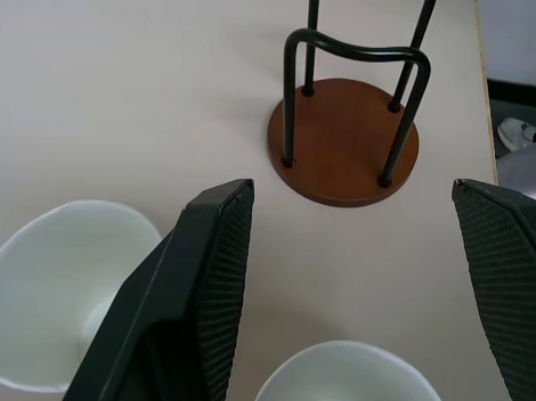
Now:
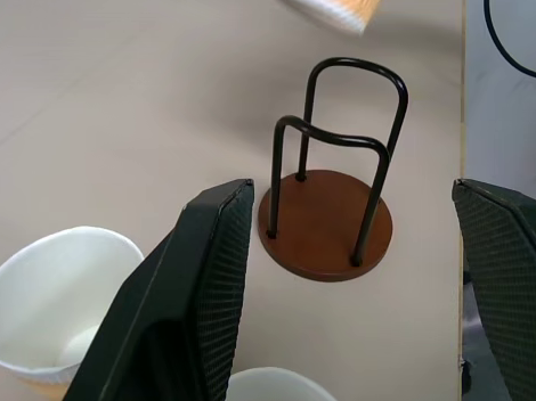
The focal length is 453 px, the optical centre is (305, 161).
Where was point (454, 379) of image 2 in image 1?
hidden
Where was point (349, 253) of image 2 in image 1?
[377, 174]
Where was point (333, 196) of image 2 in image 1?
[347, 109]
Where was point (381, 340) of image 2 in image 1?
[421, 263]
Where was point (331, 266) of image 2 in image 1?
[357, 190]
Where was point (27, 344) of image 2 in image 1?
[40, 339]
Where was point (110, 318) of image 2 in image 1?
on the gripper
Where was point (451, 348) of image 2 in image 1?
hidden
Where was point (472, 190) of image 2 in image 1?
on the gripper
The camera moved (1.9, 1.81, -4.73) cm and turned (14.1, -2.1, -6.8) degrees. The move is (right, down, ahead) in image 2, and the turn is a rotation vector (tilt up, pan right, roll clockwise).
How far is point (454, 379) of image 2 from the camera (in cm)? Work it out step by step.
Match in image 1: hidden, so can't triangulate
Depth by eye ≈ 28.5 cm
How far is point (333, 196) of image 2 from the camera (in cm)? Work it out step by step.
Match in image 1: (347, 109)
Lens distortion: small
Corrected for the turn = (347, 109) rotated by (-14.1, 2.1, 6.8) degrees = (363, 227)
Shift in y = 227 − 196 = 31 px
Pixels from centre = 227 − 161 = 66 px
Depth = (focal length × move down − pixels from centre × move ahead) / shift = (453 × 1.81 − 66 × (-4.73)) / 31 = (819.93 − (-312.18)) / 31 = 1132.11 / 31 = 36.5 cm
